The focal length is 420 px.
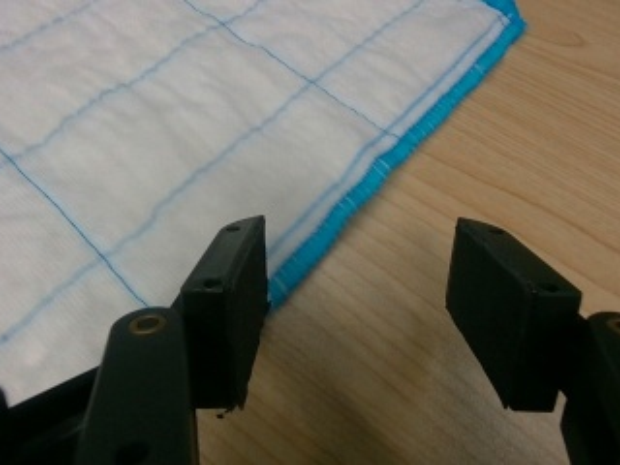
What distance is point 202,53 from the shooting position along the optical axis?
6.20 inches

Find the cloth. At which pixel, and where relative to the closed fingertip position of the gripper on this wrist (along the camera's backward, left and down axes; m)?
(103, 126), offset (-0.026, 0.078, -0.043)

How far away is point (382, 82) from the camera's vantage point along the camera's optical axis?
15.8 centimetres

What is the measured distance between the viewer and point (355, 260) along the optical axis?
12.3 cm

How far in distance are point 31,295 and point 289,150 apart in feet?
0.28

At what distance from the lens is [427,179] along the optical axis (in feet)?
0.46

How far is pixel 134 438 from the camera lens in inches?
1.77

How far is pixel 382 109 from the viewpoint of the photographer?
152 mm

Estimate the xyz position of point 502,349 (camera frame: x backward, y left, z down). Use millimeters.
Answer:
(-74, -34, 21)

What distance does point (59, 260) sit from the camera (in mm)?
117

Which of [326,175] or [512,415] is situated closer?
[512,415]

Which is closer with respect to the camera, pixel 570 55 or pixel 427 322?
pixel 427 322

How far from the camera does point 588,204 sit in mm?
138

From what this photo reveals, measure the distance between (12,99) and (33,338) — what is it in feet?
0.28

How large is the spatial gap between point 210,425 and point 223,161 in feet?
0.26

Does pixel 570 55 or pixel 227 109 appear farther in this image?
pixel 570 55

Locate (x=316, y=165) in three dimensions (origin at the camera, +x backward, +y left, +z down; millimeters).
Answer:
(-138, -2, -22)
